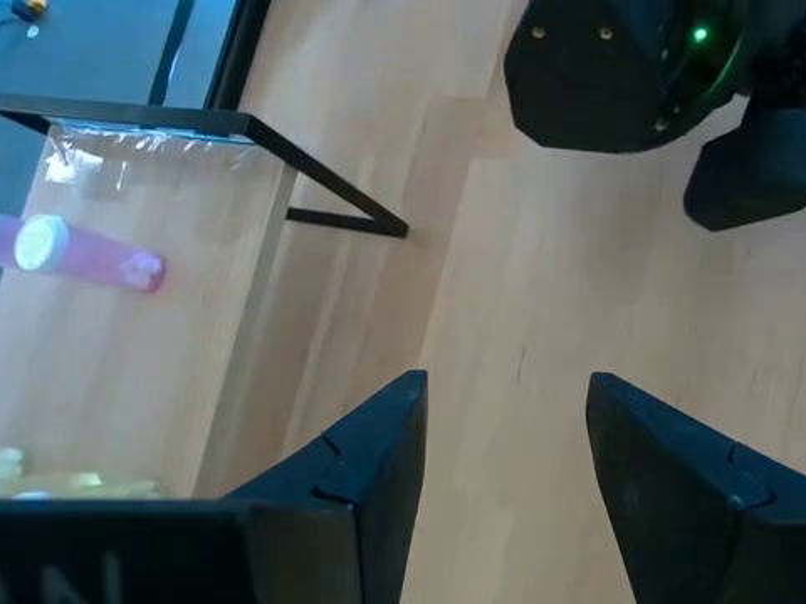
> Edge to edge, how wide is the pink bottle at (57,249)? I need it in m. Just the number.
0.023
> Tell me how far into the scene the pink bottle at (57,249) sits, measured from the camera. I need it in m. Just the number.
0.242
